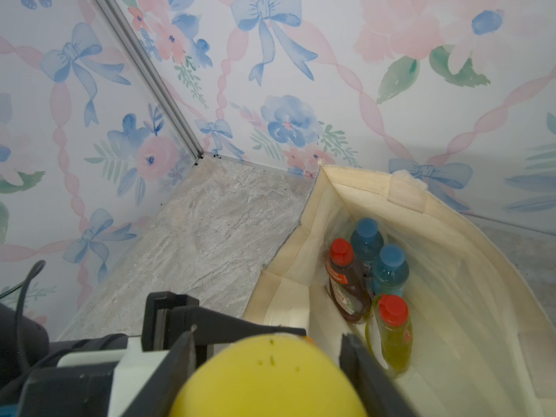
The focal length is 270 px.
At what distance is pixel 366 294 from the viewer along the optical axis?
0.401m

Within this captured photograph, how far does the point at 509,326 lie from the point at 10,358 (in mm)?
336

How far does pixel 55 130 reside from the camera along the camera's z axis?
0.579m

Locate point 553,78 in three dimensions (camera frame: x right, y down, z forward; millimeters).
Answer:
(355, -156, 341)

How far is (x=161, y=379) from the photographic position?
76mm

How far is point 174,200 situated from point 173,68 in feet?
1.113

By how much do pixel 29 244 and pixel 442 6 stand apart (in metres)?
0.869

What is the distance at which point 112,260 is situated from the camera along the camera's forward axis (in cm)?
77.5

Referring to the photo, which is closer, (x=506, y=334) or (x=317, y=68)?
(x=506, y=334)

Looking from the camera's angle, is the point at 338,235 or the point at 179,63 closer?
the point at 338,235

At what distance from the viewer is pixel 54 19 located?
0.530 meters

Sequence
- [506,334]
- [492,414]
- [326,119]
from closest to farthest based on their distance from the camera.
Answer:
[506,334], [492,414], [326,119]

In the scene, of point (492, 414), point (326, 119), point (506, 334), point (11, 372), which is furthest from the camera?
point (326, 119)

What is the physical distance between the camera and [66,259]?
66.8 cm

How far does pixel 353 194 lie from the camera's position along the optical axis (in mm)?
335

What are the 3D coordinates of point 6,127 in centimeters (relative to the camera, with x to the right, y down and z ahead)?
(-53.0, -14.8, 50.9)

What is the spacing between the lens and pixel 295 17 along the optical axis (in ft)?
1.438

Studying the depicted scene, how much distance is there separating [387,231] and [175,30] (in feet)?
1.930

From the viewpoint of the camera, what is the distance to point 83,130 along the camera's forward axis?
0.626m

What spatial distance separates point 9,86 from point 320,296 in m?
0.698

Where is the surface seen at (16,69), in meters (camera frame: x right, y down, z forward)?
(-0.507, -0.252, 0.502)

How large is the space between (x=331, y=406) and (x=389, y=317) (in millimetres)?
267

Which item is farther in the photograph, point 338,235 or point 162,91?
point 162,91
